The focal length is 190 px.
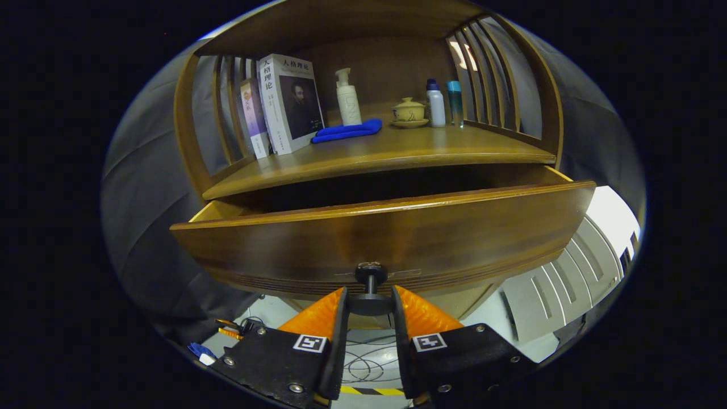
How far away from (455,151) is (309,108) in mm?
344

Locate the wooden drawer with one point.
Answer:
[397,233]

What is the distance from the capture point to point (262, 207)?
323mm

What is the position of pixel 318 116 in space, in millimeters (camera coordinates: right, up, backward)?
(-121, 269, -387)

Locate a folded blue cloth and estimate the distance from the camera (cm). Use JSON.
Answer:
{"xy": [346, 131], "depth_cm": 33.6}

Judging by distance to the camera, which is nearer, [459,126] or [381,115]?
[459,126]

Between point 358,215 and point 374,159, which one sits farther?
point 374,159

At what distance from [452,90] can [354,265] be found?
456 millimetres

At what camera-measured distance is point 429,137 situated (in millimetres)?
252

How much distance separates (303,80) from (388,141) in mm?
292

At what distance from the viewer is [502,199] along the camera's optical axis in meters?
0.098

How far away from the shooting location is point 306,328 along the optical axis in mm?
78

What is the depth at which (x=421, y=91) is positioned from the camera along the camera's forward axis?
39.4 centimetres

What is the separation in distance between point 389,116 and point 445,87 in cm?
20.2

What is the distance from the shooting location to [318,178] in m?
0.187

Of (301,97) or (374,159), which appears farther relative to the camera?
(301,97)

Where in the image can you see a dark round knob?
(371,304)

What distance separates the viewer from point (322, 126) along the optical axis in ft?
1.333

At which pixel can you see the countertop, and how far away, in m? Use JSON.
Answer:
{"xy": [408, 152], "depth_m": 0.187}

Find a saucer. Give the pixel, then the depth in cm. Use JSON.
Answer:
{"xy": [410, 124], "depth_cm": 34.4}

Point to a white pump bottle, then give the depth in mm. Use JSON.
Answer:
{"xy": [347, 97], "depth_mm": 334}

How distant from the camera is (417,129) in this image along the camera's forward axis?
1.137ft

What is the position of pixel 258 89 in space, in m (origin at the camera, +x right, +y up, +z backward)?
(-0.245, 0.313, -0.266)
